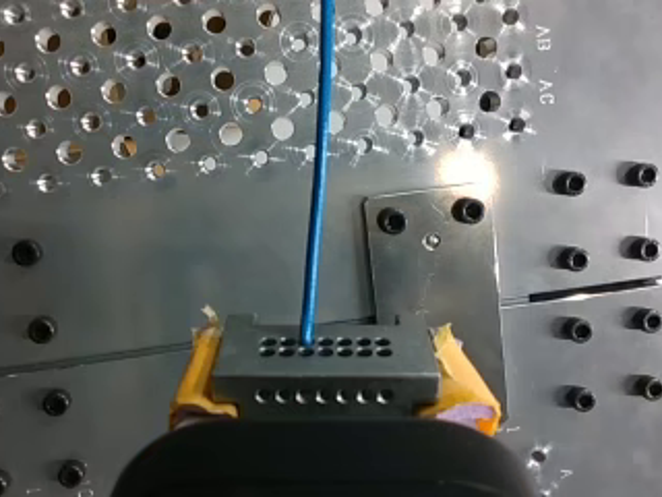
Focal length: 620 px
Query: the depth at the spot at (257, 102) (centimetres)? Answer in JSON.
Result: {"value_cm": 23.7}
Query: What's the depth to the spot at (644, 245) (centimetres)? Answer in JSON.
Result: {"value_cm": 25.5}
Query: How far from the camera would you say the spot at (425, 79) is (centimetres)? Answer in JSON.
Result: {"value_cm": 24.0}
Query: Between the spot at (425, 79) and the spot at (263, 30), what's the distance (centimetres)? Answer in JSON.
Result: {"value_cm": 6.3}
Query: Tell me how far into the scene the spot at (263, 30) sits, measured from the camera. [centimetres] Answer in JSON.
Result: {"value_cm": 23.1}
